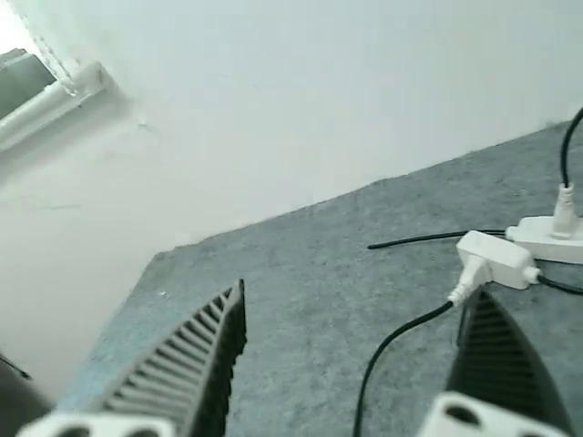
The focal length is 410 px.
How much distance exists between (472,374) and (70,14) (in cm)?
52.7

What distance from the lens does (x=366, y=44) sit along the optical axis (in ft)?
1.368

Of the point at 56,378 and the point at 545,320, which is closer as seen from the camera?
the point at 545,320

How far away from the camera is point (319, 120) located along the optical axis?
47.3 centimetres

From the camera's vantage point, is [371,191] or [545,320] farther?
[371,191]

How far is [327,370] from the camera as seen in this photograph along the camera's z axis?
1.040ft

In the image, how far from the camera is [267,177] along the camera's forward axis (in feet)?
1.742

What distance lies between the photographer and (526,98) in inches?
16.47

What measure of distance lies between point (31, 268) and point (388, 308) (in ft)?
2.197

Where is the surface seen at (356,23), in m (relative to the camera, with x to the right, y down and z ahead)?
(0.066, -0.194, 0.407)

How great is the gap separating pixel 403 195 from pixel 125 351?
1.195 ft

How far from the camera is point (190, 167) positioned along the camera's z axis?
0.543 m

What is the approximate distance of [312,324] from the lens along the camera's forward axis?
364mm

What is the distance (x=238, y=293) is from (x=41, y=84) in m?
0.553

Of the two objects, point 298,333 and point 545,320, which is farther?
point 298,333

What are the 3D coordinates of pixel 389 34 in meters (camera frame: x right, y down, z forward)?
(0.098, -0.183, 0.408)

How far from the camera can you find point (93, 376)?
0.468m
